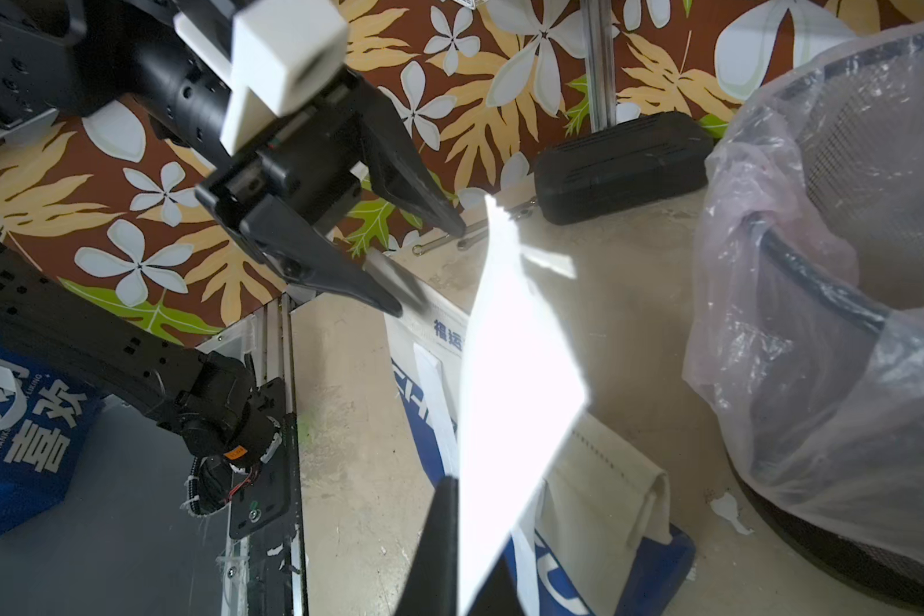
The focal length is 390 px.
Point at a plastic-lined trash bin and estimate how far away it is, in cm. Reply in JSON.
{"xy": [850, 352], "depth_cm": 13.7}
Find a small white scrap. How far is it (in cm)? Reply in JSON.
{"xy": [722, 506], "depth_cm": 32.8}
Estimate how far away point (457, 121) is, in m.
0.717
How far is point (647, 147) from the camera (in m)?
0.579
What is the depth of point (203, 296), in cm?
69.8
